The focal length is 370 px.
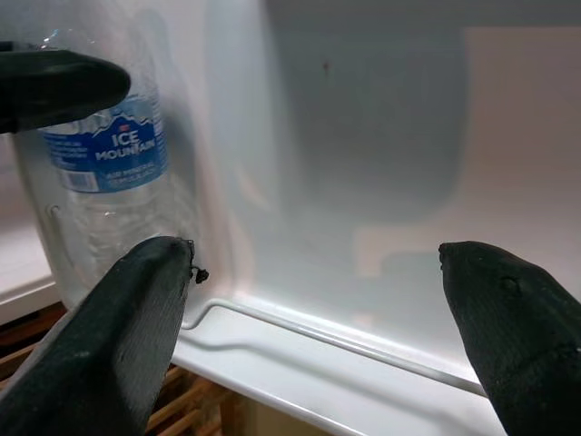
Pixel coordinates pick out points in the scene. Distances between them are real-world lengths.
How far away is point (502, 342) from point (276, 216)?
171 mm

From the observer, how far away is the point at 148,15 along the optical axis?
207mm

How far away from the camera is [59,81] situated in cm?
15.2

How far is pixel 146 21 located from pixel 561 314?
0.232m

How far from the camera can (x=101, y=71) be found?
0.170 metres

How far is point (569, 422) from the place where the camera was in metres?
0.058

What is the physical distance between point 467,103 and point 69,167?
0.647ft

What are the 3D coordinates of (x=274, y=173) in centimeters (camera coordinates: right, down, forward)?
(-0.9, -2.4, 22.3)

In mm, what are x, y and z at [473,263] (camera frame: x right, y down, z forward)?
(42, 12, 84)

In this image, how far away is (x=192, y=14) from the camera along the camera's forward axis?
0.655ft

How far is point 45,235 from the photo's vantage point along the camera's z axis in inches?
9.08

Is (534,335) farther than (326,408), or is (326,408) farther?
(326,408)

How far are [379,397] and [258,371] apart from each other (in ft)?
0.237

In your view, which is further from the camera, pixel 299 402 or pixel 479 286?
pixel 299 402

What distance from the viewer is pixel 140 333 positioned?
2.59 inches

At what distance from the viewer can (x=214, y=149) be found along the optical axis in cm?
23.2

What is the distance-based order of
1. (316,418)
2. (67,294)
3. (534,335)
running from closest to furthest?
1. (534,335)
2. (316,418)
3. (67,294)

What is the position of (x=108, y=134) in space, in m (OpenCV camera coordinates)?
(-0.092, -0.040, 0.186)

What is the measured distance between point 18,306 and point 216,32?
299 millimetres

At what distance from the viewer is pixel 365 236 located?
0.211 m

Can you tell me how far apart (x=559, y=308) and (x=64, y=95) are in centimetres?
18.2

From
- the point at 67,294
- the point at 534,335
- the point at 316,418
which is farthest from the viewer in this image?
the point at 67,294

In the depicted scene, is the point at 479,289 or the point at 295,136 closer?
the point at 479,289
